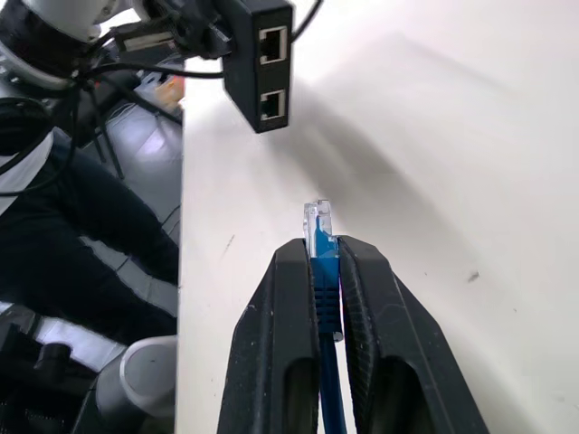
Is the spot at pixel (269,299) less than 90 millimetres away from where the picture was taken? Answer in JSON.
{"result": true}
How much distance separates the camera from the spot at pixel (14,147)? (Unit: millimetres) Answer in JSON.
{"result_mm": 260}
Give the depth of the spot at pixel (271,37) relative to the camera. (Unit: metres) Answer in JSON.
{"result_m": 0.155}
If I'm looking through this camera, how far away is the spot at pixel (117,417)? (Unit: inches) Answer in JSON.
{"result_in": 12.3}
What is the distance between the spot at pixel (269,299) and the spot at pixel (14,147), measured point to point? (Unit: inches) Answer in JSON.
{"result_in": 11.1}
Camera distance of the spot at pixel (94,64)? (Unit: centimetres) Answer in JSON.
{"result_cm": 25.5}
